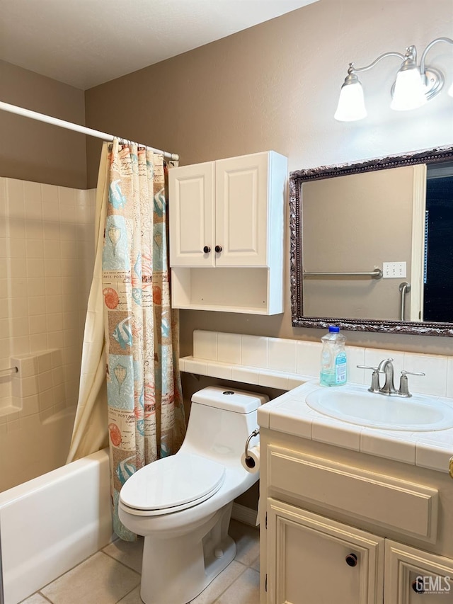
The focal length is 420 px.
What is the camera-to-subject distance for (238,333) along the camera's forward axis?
7.05ft

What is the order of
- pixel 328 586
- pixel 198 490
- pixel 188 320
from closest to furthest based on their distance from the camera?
pixel 328 586 → pixel 198 490 → pixel 188 320

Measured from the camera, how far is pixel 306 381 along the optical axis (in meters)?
1.83

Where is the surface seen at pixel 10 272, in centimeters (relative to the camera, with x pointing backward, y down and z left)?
(-238, -16, 122)

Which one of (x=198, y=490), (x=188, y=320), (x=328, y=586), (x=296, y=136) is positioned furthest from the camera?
(x=188, y=320)

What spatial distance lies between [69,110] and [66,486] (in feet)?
7.22

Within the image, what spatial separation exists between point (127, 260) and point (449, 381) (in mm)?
1406

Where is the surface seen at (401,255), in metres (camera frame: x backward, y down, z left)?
(-1.64, -0.18, -0.68)

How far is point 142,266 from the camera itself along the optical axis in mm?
2020

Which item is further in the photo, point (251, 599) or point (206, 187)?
point (206, 187)

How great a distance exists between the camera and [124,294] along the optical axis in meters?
1.91

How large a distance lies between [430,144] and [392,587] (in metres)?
1.47

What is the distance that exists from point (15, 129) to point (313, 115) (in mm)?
1689

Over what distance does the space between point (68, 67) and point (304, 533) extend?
2628mm

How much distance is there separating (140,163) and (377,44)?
3.69 feet

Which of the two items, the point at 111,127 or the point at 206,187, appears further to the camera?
the point at 111,127

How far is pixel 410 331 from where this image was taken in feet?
5.35

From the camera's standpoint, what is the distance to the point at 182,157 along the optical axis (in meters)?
2.28

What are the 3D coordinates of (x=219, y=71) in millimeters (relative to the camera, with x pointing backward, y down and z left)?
(-2113, -1154, 37)

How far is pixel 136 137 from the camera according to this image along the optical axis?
248 centimetres

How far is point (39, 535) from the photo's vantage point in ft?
5.64

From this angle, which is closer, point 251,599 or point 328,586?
point 328,586

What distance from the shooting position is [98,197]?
6.50 feet
